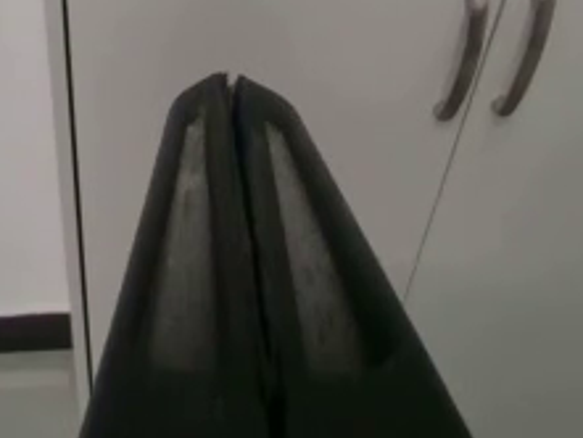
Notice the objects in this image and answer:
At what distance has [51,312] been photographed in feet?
3.469

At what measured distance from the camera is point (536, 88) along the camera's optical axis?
567mm

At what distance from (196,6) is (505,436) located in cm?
62.3

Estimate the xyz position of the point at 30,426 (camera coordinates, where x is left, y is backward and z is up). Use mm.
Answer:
(321, -1049, -254)

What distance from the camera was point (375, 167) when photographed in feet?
1.925

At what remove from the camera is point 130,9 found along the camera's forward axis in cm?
44.3

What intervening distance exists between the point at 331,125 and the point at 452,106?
7.5 cm

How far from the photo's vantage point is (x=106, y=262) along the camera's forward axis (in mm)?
584

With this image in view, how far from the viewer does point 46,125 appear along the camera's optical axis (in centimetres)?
84.8

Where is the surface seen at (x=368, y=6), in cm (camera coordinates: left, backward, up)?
(-4.1, -48.6, 11.9)

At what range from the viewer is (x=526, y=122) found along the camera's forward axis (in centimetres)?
58.7

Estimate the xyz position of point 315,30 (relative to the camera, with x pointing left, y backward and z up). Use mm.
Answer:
(-12, -487, 106)

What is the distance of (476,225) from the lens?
25.92 inches

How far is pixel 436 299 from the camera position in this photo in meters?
0.717
